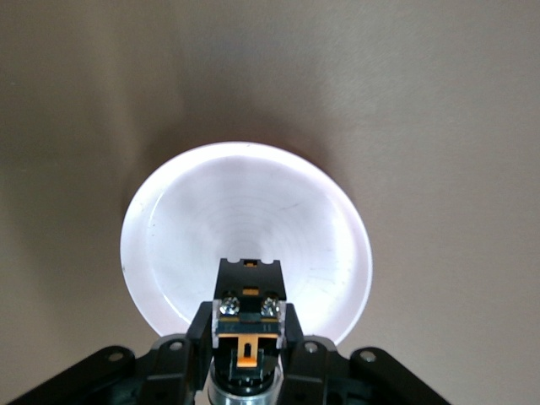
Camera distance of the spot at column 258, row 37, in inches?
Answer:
8.4 inches
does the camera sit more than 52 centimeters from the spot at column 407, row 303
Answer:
no
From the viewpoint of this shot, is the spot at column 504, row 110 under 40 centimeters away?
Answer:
yes
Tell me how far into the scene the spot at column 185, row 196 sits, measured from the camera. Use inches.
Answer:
9.6 inches
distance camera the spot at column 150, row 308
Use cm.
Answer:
26.3 centimeters
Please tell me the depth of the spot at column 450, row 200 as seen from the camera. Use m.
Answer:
0.230 meters
